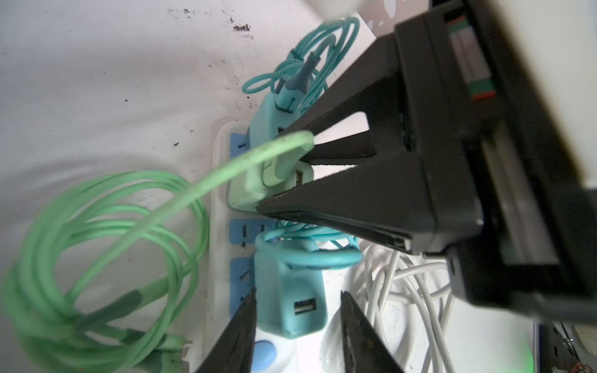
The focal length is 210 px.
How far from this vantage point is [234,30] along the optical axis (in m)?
0.257

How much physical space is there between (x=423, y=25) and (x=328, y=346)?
0.656ft

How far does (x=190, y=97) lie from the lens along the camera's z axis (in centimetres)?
19.4

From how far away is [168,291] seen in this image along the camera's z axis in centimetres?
11.9

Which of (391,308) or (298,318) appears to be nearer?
(298,318)

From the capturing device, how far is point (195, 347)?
0.130 m

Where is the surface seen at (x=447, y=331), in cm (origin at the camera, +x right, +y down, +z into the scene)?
(16.8, 15.6, 23.3)

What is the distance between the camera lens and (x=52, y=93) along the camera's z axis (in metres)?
0.145

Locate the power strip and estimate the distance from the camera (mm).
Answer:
(220, 226), 146 mm

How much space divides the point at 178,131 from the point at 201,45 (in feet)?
0.351

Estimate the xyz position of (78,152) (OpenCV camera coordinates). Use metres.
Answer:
(-0.145, -0.019, 0.139)

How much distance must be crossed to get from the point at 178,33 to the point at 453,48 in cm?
24.9

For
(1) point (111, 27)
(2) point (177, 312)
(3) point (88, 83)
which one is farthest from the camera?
(1) point (111, 27)

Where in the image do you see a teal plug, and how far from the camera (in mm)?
(290, 290), 105 mm

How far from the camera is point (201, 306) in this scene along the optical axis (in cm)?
13.9

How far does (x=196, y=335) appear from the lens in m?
0.132

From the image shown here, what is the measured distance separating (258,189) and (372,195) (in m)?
0.063

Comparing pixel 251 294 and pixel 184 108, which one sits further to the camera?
pixel 184 108

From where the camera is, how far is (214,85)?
21.2 centimetres
